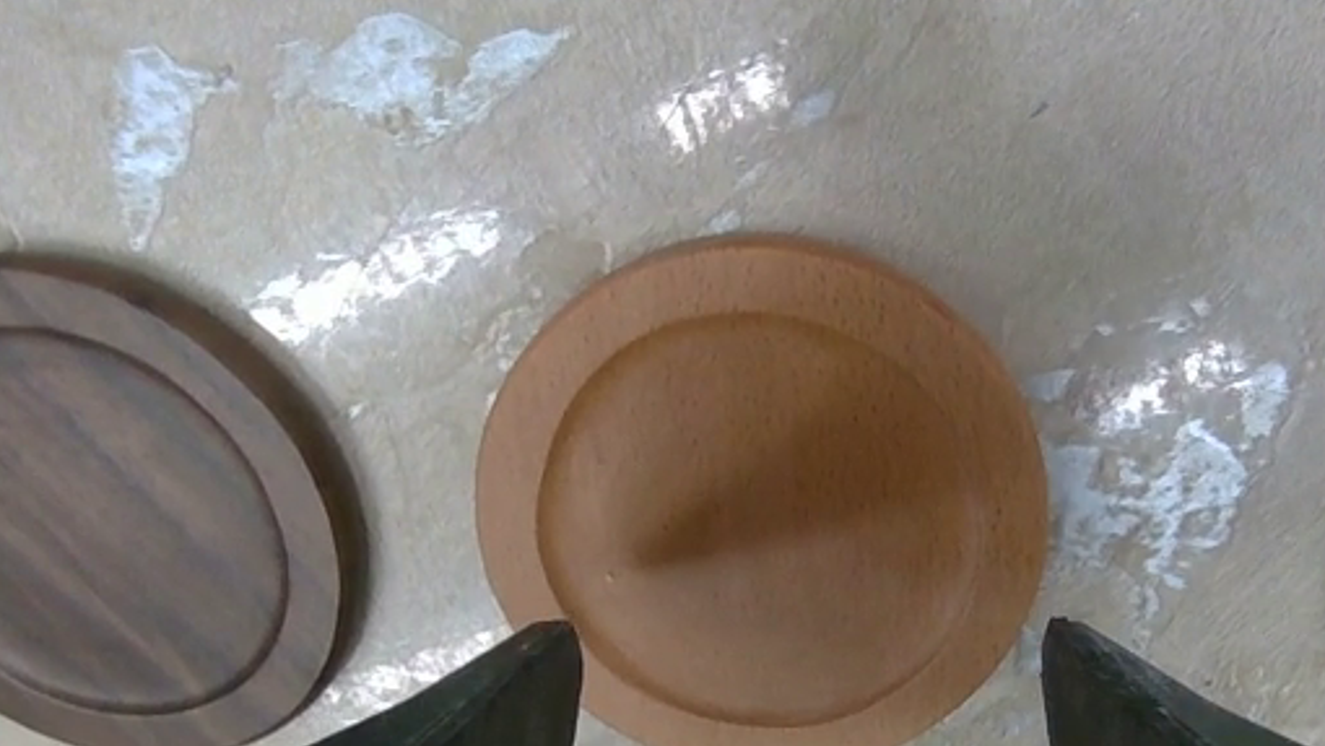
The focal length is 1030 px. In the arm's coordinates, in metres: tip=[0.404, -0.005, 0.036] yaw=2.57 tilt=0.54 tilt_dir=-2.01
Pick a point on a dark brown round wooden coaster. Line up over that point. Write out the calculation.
Dark brown round wooden coaster: at (154, 570)
Going straight down, the gripper lands at: (817, 599)
Gap right in the picture ~ -0.112 m
Gap up in the picture ~ 0.002 m
Picture right, in the arm's axes = (cos(yaw), sin(yaw)) = (cos(2.57), sin(2.57)) = (-0.841, 0.541)
Picture up, in the arm's axes = (-sin(yaw), cos(yaw)) = (-0.541, -0.841)
Move = gap right * picture right + gap up * picture up = -0.112 * (-0.841, 0.541) + 0.002 * (-0.541, -0.841) = (0.093, -0.062) m
Goal = tip + move = (0.404, -0.005) + (0.093, -0.062) = (0.497, -0.067) m
Distance to move = sqrt(0.093**2 + (-0.062)**2) = 0.112 m
Lined up to begin with (within 0.02 m)? 0.112 >= 0.02, so no
